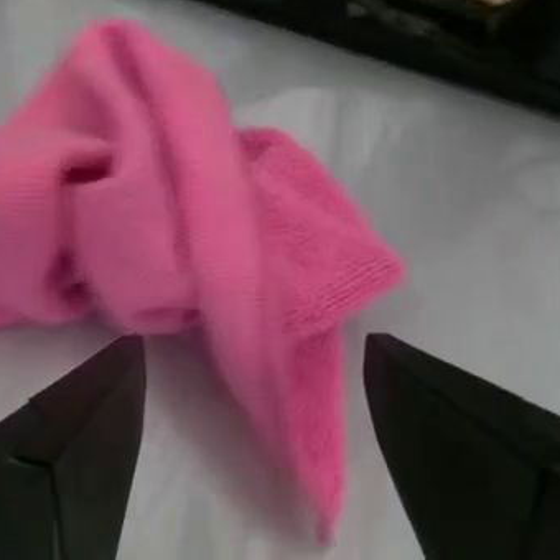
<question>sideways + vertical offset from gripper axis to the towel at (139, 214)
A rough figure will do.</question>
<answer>1 inch to the left and 1 inch up to line up with the towel.</answer>
